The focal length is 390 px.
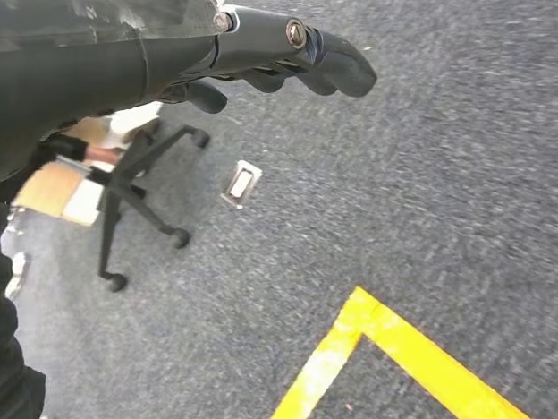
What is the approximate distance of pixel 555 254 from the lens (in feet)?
1.726

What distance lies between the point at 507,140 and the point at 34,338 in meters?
2.237

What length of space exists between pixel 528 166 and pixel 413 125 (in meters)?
0.237

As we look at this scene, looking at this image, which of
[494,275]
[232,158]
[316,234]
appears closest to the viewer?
[494,275]

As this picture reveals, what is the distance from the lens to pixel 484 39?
2.406ft

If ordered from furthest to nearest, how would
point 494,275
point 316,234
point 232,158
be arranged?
point 232,158, point 316,234, point 494,275

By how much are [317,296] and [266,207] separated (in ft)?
1.006

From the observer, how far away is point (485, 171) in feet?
2.095

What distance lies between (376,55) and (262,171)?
1.363ft

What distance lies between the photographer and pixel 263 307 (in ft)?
2.903

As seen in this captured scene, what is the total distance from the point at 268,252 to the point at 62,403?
116.3 cm

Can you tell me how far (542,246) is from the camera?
1.773 ft

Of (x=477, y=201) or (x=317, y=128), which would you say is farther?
(x=317, y=128)

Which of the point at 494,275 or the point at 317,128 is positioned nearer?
the point at 494,275

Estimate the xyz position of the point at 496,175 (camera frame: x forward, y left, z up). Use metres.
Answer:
(0.622, -0.349, 0.055)

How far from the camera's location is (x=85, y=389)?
136.8 cm

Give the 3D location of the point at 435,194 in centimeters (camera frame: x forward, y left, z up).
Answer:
(68.4, -27.6, 2.6)

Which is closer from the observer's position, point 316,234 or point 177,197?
point 316,234

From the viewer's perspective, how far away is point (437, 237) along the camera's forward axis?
0.652m

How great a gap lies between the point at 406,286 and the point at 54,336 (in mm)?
1744

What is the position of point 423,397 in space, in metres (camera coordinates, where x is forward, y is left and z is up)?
(0.573, -0.213, -0.278)

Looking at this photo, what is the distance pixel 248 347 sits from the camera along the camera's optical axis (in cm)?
87.3

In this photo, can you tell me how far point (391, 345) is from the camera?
0.637 m
